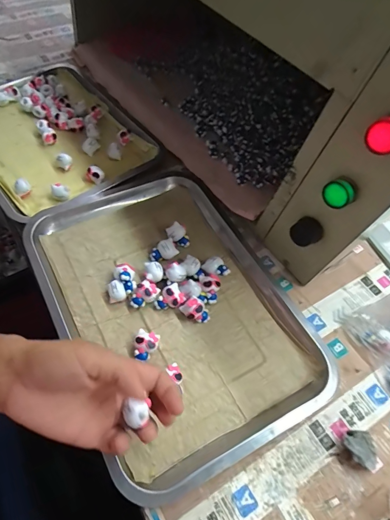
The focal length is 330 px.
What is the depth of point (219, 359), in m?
0.38
